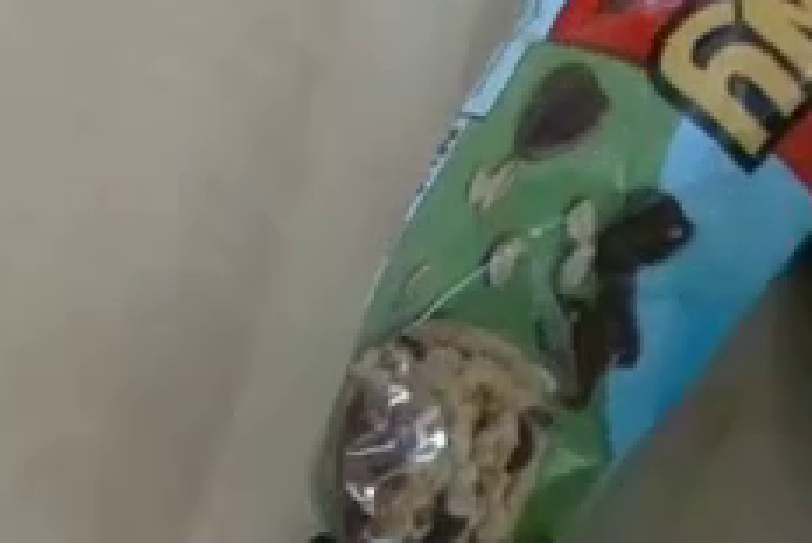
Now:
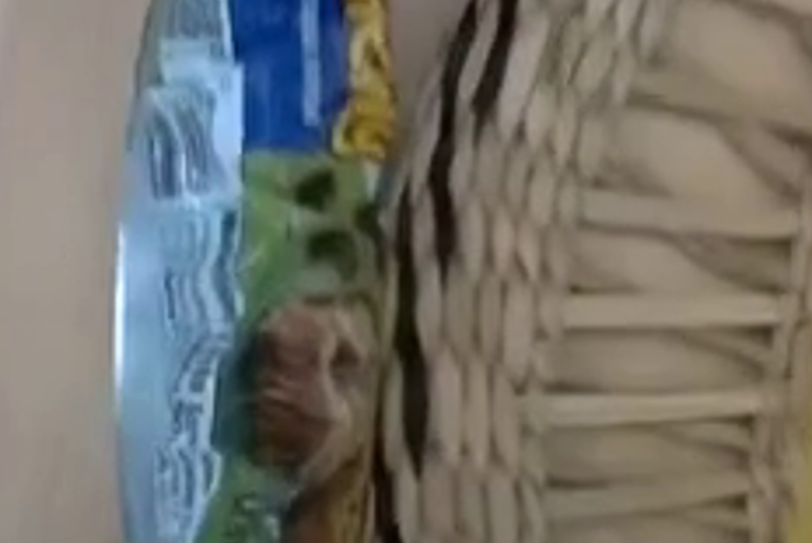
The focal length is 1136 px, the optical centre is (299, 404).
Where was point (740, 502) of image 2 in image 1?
out of view
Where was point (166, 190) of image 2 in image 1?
out of view
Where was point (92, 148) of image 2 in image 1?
out of view
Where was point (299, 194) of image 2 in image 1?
out of view
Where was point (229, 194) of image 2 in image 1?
out of view
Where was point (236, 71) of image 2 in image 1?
out of view
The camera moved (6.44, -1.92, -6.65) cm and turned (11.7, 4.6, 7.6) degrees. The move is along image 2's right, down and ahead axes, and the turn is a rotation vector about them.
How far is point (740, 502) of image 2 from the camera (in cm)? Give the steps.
In image 1: out of view, so can't triangulate
Estimated depth ~ 17.3 cm
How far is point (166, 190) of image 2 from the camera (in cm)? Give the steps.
In image 1: out of view, so can't triangulate
Estimated depth ~ 16.9 cm
